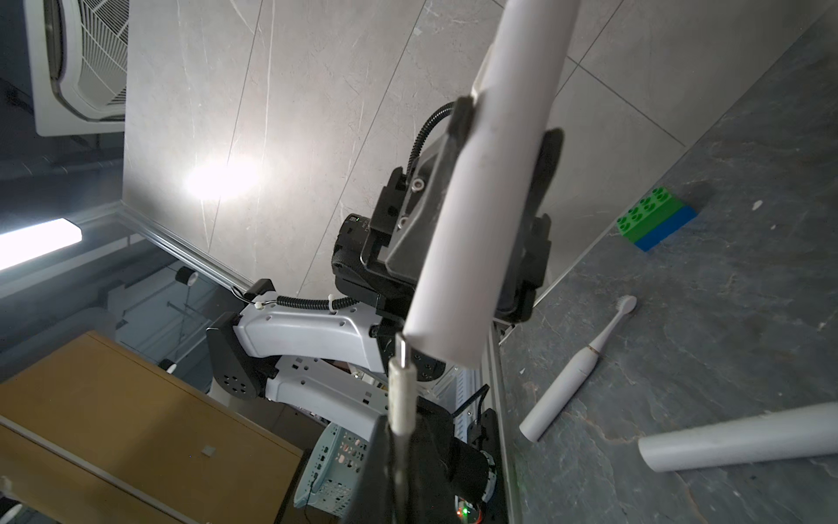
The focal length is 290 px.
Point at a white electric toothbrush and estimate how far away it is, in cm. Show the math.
Position in the image: (577, 370)
Endpoints: (525, 436), (634, 296)
Size in the image = √((634 - 525)² + (436 - 296)²) = 177 px
True size ≈ 21.3 cm
Depth = focal length × true size / size in the image = 290 × 21.3 / 177 = 34.9 cm
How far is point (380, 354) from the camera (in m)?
0.284
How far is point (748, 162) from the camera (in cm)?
32.1
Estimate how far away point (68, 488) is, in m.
1.758
